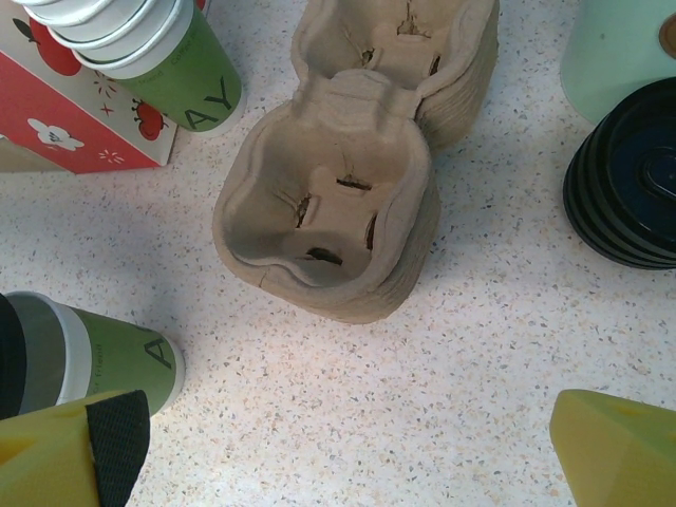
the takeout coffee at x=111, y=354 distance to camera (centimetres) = 23
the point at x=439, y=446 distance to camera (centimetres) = 24
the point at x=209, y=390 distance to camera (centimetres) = 29
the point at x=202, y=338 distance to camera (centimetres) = 31
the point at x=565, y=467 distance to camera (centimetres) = 9
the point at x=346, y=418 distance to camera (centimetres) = 26
